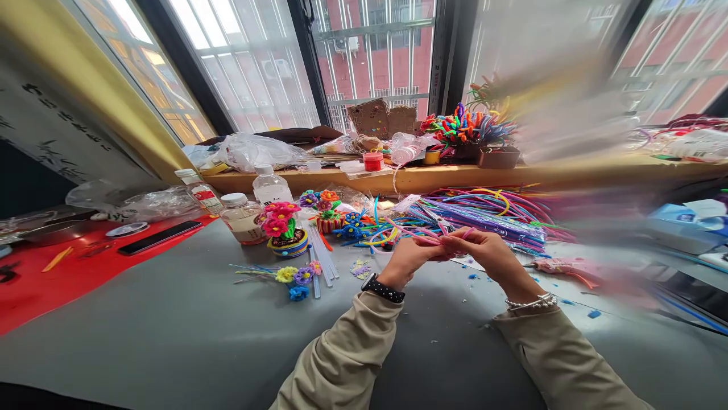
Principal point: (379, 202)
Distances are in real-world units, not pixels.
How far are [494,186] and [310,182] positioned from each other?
58.9cm

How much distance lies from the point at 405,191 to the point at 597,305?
19.49 inches

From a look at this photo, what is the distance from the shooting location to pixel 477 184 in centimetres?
55.2

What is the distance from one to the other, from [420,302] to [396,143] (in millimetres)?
639

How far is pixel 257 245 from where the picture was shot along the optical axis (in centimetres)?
43.3

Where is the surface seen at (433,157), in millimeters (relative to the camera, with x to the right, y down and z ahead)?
(182, -203, 609)

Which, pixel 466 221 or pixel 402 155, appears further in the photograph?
pixel 402 155

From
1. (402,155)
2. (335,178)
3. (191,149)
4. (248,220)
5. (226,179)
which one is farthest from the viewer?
(191,149)

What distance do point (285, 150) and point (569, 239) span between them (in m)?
0.899

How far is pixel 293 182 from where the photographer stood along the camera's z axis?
24.59 inches

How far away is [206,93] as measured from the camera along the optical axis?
3.395 feet

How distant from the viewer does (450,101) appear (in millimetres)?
928

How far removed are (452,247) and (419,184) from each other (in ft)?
1.197

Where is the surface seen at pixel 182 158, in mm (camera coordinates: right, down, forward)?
(-684, -200, 622)

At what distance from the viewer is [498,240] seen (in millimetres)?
249

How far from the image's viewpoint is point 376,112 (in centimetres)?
101.9

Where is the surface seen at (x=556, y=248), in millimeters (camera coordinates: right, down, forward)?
(379, 132, 387)

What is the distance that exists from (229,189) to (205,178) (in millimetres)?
102

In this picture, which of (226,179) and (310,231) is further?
(226,179)

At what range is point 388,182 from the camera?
0.622 meters

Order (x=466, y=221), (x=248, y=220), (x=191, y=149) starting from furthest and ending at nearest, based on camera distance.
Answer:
(x=191, y=149) > (x=466, y=221) > (x=248, y=220)

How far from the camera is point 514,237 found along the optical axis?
38.1 centimetres

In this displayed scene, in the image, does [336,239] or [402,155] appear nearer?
[336,239]
